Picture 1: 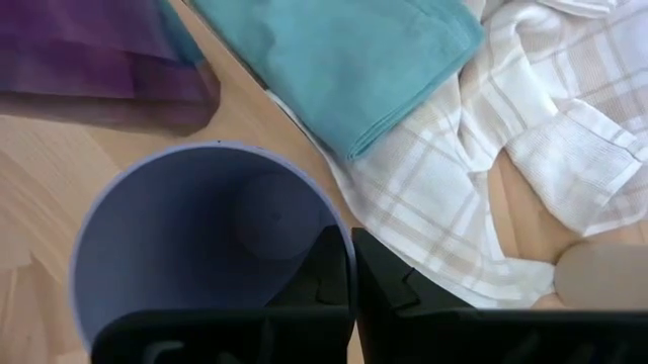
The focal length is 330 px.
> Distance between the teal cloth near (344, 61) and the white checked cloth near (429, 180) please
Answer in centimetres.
9.8
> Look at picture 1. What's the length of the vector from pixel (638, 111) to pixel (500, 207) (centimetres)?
11.8
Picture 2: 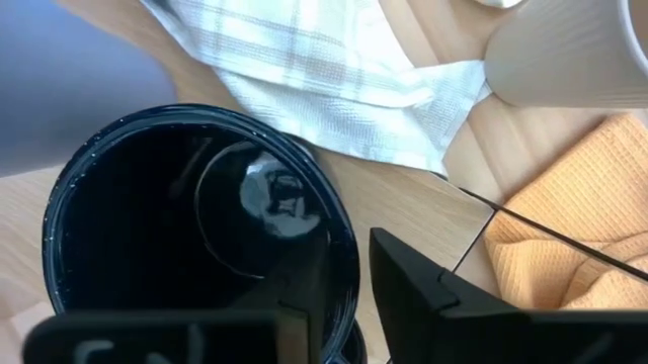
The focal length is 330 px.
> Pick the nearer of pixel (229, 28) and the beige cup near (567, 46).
beige cup near (567, 46)
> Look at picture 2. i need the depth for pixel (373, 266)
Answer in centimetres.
10.6
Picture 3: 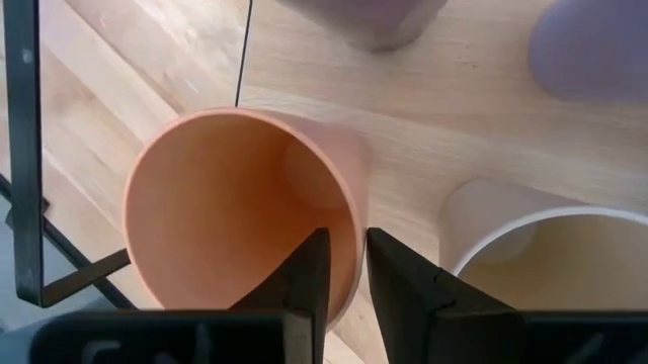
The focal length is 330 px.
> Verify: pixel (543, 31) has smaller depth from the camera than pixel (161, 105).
Yes.
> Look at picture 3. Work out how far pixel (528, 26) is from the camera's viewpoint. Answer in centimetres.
17.4
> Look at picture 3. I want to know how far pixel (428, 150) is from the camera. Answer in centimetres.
19.9
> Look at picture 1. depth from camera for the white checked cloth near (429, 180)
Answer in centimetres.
19.7
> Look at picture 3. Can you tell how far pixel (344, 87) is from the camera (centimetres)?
20.2
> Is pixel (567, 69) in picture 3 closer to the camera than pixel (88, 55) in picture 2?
No.
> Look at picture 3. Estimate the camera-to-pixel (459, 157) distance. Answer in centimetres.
19.6
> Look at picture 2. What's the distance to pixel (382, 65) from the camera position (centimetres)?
18.1
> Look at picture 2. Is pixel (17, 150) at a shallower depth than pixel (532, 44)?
Yes.
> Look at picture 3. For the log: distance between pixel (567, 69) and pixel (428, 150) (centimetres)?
8.1
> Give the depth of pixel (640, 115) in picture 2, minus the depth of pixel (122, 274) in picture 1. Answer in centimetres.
10.1
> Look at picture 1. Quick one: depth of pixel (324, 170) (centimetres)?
22.3
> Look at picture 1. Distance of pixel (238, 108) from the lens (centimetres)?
22.6
